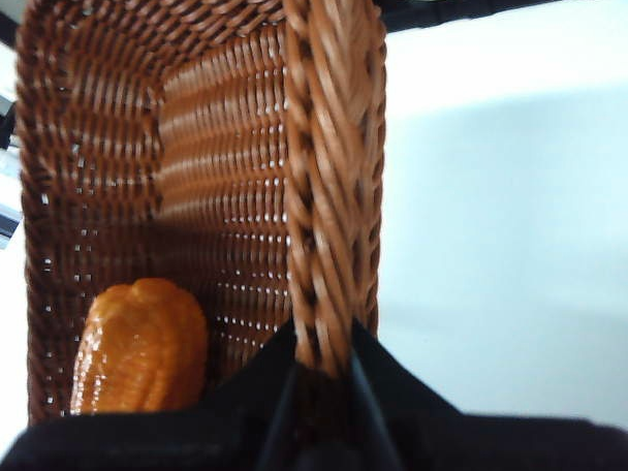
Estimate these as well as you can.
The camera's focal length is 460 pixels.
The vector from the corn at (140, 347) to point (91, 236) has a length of 7.8 centimeters.
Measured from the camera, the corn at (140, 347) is 18.7 centimeters away.
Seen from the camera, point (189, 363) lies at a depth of 19.5 centimeters.
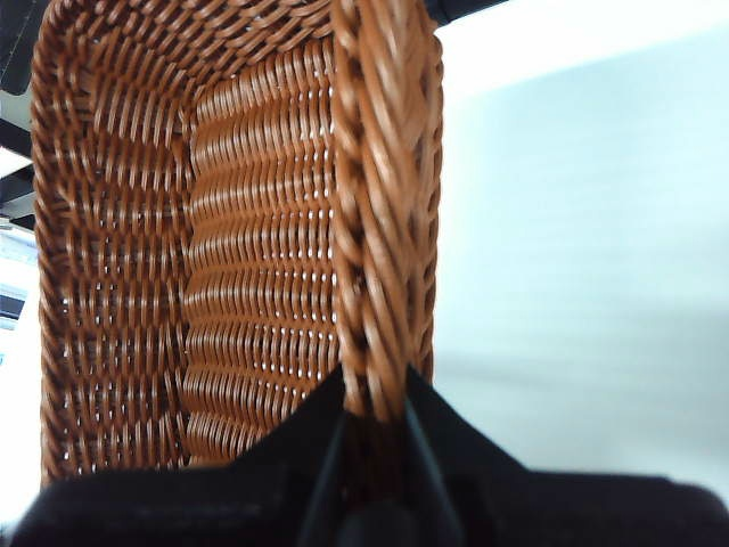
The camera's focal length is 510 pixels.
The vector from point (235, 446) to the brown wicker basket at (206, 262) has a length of 8.5 centimeters.
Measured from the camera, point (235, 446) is 21.9 centimeters away.
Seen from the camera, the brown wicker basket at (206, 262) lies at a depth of 24.4 centimeters.
